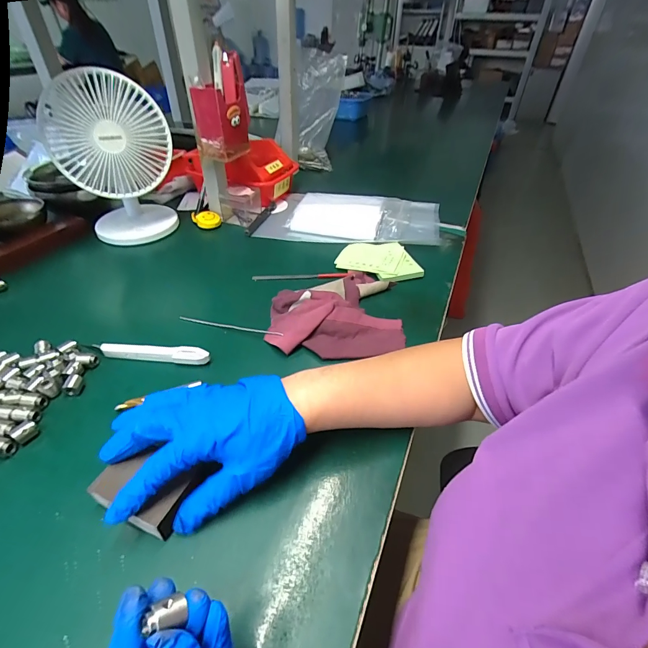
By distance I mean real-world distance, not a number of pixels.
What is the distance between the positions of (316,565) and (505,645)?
0.126 m

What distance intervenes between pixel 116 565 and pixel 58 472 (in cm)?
10.7

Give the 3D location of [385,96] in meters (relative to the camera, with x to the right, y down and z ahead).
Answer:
(0.338, -1.247, 1.959)

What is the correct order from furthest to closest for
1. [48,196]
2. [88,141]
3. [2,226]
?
[48,196] > [2,226] > [88,141]

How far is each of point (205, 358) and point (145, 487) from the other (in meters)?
0.166

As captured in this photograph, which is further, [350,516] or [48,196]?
[48,196]

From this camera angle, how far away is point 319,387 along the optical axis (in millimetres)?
295

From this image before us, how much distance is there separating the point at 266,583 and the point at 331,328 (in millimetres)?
257

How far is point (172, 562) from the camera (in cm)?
25.6

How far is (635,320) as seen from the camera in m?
0.220

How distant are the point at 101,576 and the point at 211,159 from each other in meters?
0.563

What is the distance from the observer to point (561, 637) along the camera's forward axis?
145 mm

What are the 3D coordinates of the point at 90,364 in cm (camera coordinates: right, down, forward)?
(-25.6, 4.4, 39.3)

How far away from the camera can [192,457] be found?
259 millimetres

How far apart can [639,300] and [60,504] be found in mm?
446

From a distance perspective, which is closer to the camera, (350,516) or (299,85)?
(350,516)

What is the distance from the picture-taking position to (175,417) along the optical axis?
275mm

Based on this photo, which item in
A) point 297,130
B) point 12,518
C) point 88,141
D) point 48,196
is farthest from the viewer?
point 297,130

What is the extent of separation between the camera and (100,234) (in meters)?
0.609

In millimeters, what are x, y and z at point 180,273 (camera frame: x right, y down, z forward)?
(-260, -92, 649)

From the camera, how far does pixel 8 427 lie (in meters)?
0.325

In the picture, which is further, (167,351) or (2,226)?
(2,226)

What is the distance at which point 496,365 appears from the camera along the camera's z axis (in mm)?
307
